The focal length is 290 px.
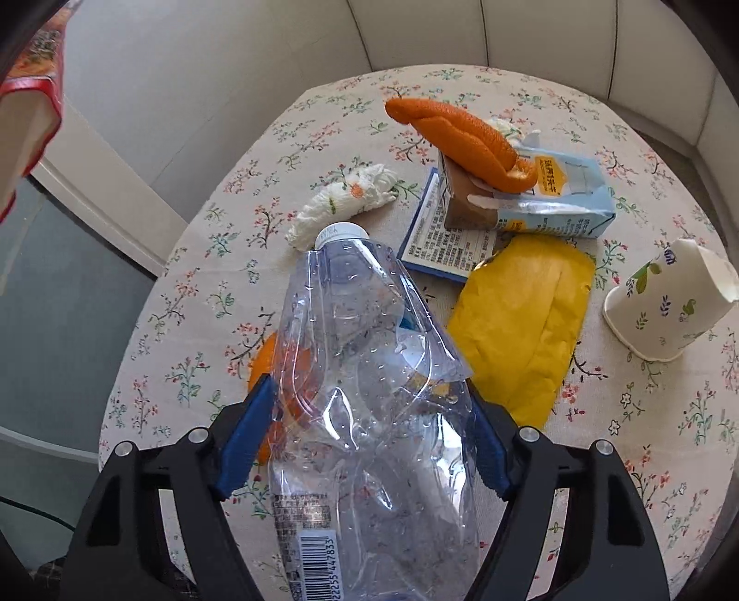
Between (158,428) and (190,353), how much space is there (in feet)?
0.262

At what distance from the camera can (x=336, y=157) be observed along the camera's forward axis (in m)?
0.246

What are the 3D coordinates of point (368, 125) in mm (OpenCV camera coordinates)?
(4, -187, 253)

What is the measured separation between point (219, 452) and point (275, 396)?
3.8cm

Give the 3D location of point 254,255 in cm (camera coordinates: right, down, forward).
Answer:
(-9.2, -4.2, 22.3)

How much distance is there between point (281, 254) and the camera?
0.216 metres

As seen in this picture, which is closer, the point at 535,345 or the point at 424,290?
the point at 535,345

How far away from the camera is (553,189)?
0.455 ft

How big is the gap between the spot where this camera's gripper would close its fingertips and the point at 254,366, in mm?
73

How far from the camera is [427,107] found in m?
0.131

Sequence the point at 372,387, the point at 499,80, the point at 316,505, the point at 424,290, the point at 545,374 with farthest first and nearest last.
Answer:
the point at 499,80
the point at 424,290
the point at 545,374
the point at 372,387
the point at 316,505

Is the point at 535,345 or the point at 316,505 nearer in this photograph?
the point at 316,505

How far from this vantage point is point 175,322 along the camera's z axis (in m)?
0.224

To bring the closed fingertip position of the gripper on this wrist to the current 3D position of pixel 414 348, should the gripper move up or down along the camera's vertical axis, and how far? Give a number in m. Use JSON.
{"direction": "up", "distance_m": 0.021}

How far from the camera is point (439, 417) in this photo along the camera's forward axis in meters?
0.087

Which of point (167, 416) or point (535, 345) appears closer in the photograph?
point (535, 345)

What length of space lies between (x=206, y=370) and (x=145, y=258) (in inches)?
7.11

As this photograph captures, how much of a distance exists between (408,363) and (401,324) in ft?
0.057

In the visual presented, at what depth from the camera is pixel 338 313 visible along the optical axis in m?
0.114

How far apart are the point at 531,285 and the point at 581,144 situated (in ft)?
0.632

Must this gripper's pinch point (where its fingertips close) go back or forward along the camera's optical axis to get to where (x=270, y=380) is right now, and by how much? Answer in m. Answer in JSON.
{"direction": "back", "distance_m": 0.022}

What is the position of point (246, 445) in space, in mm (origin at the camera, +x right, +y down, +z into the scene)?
(-37, 45, 78)

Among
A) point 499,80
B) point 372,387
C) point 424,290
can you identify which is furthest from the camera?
point 499,80

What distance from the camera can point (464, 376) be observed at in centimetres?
9.6

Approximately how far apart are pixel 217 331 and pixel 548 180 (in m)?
0.260

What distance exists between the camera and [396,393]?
93 millimetres

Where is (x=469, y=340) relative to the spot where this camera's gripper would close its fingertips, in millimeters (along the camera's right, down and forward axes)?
(52, -19, 8)
